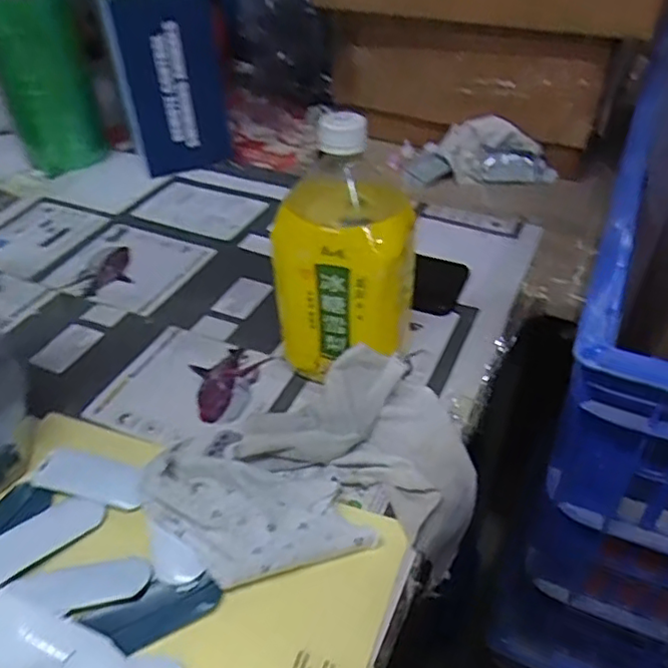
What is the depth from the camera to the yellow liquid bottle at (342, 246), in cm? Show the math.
Edge pixels: (321, 114), (321, 380)
Real size across the line of sight ≈ 19.6 cm
Apparent size = 380 − 114 = 266 px
Focal length ≈ 630 px
Distance = focal length × real size ÷ apparent size = 630 × 19.6 ÷ 266 = 46.4 cm
